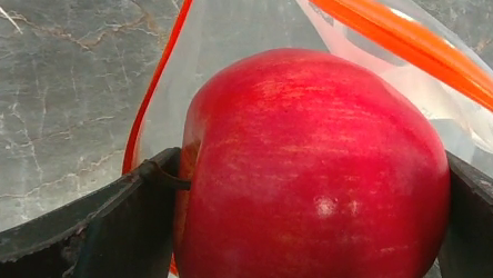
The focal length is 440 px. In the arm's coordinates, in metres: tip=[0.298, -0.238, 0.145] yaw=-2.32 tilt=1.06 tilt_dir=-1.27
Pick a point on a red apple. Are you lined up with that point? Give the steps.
Red apple: pixel (310, 224)
Going straight down, the gripper lands at: (151, 133)
Error right in the image ~ -0.036 m, after correcting for the viewing angle (in raw pixels, the point is right of the landing spot)
Error up in the image ~ -0.007 m
Image right, in the arm's axes = (cos(yaw), sin(yaw)) = (cos(-2.32), sin(-2.32)) = (-0.681, -0.732)
Image up, in the arm's axes = (-sin(yaw), cos(yaw)) = (0.732, -0.681)
Move = error right * image right + error up * image up = -0.036 * (-0.681, -0.732) + (-0.007) * (0.732, -0.681) = (0.019, 0.031) m
New position = tip + move = (0.298, -0.238) + (0.019, 0.031) = (0.317, -0.207) m
Distance to move = sqrt(0.019**2 + 0.031**2) = 0.036 m
Lined up (within 0.02 m)? 0.036 >= 0.02, so no
